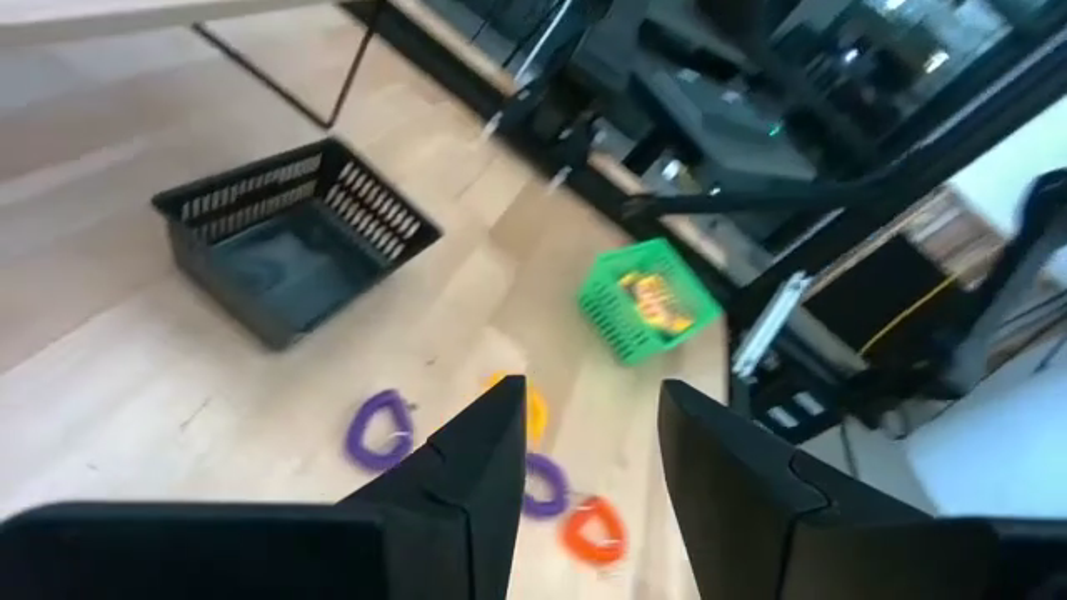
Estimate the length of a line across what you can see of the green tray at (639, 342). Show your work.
Real size ≈ 12.1 cm
Edge pixels: (607, 253), (678, 343)
Apparent size = √((678 - 607)² + (343 - 253)²) = 115 px
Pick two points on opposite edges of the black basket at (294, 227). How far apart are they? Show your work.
Real size ≈ 11.1 cm
Edge pixels: (250, 166), (347, 301)
Apparent size = √((347 - 250)² + (301 - 166)²) = 166 px
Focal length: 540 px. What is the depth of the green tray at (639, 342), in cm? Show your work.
Depth = focal length × real size / apparent size = 540 × 12.1 / 115 = 56.8 cm
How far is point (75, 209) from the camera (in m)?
0.319
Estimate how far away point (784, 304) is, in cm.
68.4
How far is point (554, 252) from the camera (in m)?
0.609
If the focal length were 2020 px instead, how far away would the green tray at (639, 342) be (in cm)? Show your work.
Depth = focal length × real size / apparent size = 2020 × 12.1 / 115 = 212.5 cm
